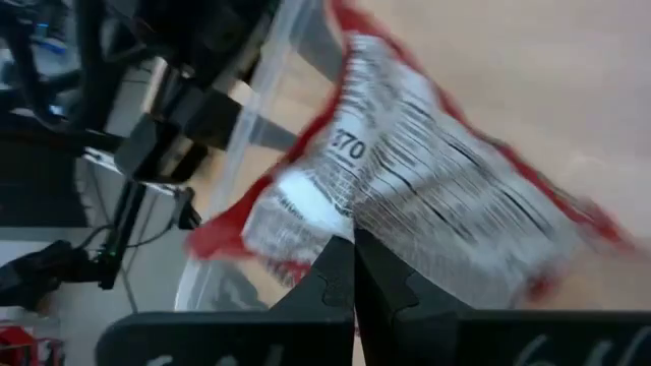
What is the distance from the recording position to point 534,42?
0.674 ft

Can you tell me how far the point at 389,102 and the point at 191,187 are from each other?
1.444ft

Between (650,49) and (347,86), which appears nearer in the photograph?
(347,86)

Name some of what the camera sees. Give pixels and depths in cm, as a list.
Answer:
- red packet [407,193]: 12.1 cm

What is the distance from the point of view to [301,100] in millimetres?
352

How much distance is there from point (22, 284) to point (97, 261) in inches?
4.34

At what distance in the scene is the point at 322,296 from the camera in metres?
0.06

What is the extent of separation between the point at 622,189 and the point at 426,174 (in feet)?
0.39

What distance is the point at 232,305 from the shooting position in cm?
35.8

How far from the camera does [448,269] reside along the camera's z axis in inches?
5.26

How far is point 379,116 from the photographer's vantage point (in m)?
0.11

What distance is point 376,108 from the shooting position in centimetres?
11.2

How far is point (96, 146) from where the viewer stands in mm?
537

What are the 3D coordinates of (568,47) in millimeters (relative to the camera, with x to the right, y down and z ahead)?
(144, -81, 192)

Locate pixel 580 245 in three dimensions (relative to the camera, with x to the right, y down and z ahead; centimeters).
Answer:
(13.3, 3.1, 16.9)

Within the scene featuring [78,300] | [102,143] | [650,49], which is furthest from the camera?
[78,300]

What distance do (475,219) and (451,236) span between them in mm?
14

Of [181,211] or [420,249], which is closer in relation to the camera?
[420,249]
